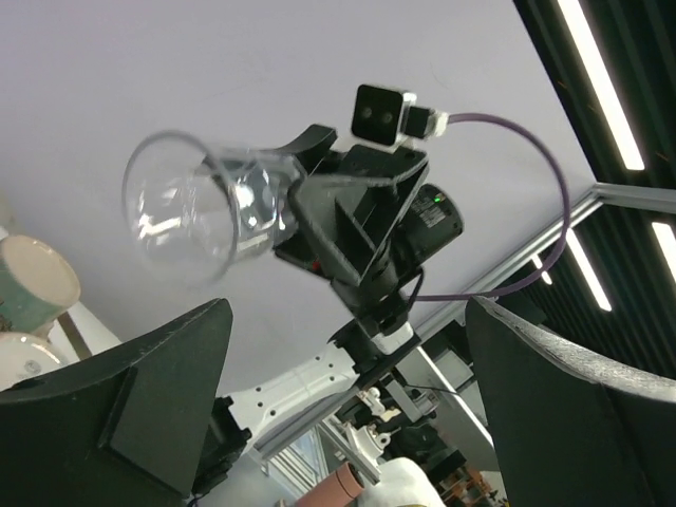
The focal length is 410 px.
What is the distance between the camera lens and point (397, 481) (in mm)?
1547

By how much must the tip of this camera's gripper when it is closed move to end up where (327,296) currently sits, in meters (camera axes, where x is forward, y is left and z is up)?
(0.680, 0.032, -0.065)

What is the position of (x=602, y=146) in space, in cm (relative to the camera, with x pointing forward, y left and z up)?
(258.3, -164.0, 68.3)

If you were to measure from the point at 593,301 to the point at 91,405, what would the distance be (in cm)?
461.5

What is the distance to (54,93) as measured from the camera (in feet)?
2.111

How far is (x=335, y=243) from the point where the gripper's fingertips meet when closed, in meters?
0.084

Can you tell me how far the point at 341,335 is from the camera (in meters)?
0.625

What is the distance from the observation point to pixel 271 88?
28.04 inches

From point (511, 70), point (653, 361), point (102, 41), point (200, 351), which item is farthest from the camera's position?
point (653, 361)

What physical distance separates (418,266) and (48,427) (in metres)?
0.350

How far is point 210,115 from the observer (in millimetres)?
702

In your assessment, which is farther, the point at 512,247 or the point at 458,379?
the point at 458,379

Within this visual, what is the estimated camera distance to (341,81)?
2.406ft

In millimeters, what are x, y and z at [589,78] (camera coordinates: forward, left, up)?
(2231, -1348, 960)

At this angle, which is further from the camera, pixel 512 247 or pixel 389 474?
pixel 389 474

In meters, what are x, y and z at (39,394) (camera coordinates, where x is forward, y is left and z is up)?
(0.065, 0.048, -0.022)

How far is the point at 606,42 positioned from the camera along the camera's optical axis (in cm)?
207.9

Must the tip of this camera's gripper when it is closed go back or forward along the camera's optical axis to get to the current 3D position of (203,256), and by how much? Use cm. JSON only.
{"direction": "forward", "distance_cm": 3.5}

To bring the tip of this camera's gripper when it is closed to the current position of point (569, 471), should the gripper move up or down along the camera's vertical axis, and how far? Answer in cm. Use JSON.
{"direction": "down", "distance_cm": 2.3}

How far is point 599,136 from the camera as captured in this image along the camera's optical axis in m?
2.556

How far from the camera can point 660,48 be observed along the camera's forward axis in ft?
6.219

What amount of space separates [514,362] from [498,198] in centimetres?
81.8

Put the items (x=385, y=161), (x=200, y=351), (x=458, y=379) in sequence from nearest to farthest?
1. (x=200, y=351)
2. (x=385, y=161)
3. (x=458, y=379)

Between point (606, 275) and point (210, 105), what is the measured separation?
12.495 feet

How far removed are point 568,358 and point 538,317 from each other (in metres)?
0.986

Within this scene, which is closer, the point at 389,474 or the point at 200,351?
the point at 200,351

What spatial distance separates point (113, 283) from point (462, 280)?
686 millimetres
